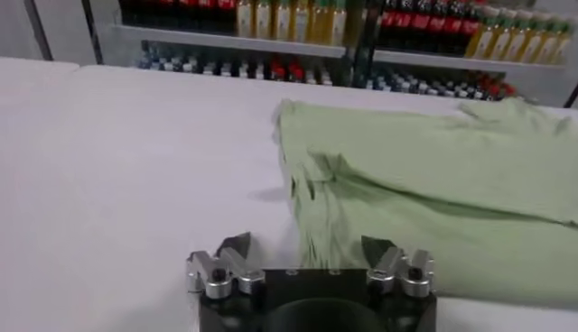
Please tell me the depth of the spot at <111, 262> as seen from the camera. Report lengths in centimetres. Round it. 21 cm
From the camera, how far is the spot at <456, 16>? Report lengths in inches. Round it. 47 in
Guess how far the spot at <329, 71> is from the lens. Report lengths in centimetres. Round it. 143 cm
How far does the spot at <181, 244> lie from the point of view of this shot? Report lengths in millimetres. 231 mm
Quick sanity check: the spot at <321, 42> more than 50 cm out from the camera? Yes
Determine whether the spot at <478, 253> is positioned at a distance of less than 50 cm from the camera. Yes
